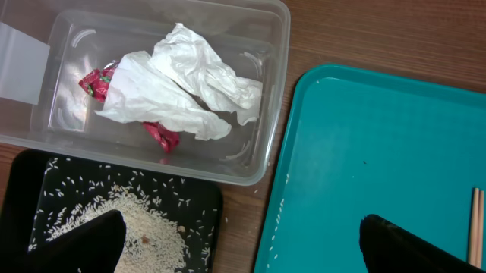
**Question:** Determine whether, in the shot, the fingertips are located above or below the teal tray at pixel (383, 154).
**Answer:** The fingertips appear below the teal tray at pixel (383, 154) in the shot.

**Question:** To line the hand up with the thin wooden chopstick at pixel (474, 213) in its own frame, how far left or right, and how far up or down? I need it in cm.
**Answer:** You'd move 29.5 cm right and 15.2 cm down.

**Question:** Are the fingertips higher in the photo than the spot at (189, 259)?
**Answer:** Yes.

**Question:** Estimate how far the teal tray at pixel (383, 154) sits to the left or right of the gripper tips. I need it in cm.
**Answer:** 18.5 cm right, approximately.

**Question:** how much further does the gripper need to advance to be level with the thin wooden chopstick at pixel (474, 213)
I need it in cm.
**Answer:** 16.7 cm along the approach axis.

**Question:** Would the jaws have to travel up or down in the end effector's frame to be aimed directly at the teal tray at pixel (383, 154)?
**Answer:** It's down.

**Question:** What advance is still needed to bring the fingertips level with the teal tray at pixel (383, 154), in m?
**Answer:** 0.211 m.

